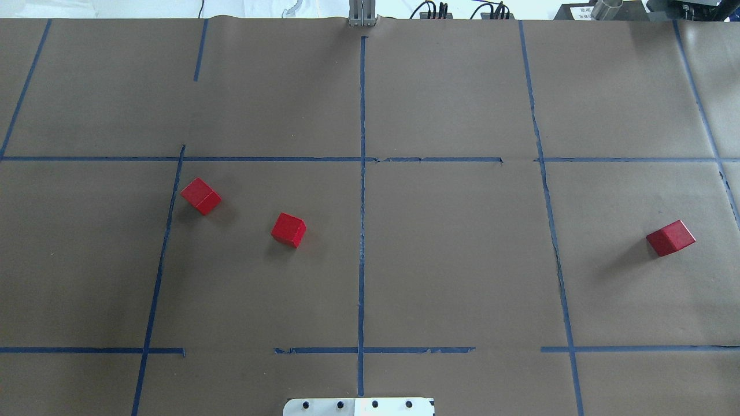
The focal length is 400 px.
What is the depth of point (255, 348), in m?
0.758
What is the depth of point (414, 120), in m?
0.938
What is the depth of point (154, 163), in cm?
89.1
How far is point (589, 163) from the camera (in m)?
0.899
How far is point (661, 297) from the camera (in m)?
0.795
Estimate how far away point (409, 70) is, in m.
0.986
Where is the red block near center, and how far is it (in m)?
(288, 229), 0.788 m
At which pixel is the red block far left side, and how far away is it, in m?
(205, 199), 0.807 m
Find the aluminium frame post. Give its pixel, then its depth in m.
(361, 13), 0.989 m
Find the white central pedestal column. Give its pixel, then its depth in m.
(310, 406), 0.711 m
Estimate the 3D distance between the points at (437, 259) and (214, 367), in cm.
46.7
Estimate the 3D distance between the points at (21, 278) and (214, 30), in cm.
69.2
